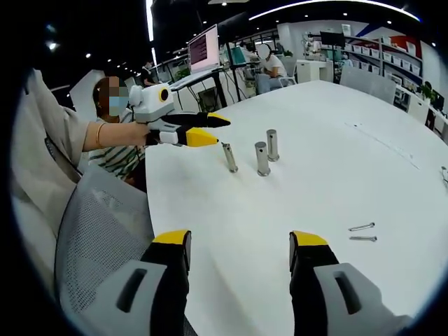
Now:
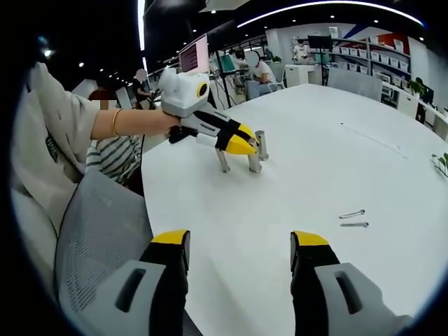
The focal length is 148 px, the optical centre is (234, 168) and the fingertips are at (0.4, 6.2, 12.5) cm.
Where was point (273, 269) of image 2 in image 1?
[273, 269]
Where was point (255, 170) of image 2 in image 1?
[263, 171]
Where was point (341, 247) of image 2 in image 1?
[348, 257]
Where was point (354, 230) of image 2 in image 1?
[362, 243]
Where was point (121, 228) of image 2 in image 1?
[122, 227]
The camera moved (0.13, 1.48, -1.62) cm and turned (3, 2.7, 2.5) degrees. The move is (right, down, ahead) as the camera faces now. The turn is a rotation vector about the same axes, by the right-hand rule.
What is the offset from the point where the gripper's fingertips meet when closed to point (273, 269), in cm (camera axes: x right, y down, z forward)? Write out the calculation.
Match in image 1: (273, 269)
Lens distortion: too large to triangulate
Estimated depth ≈ 15.3 cm
Right of the camera ≈ 5.0 cm
Down from the camera ≈ 12.9 cm
From the fingertips = (right, down, depth) − fingertips = (5.0, 12.9, 15.3) − (0.4, 6.2, 12.5) = (4.6, 6.7, 2.8) cm
Between the fingers? no
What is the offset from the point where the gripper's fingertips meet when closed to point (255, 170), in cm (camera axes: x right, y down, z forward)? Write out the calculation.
Match in image 1: (263, 171)
Lens distortion: small
Without the rotation = (263, 171) rotated by (-3, -2.7, -2.5) degrees = (256, 178)
Disparity in y = 178 − 170 = 8 px, too small to triangulate
Estimated depth ≈ 29.4 cm
Right of the camera = (x − centre x) × depth / focal length = (255 − 234) × 29.4 / 148 = 4.2 cm
Down from the camera = (y − centre y) × depth / focal length = (170 − 168) × 29.4 / 148 = 0.4 cm
From the fingertips = (right, down, depth) − fingertips = (4.2, 0.4, 29.4) − (0.4, 6.2, 12.5) = (3.8, -5.8, 16.9) cm
Between the fingers? no
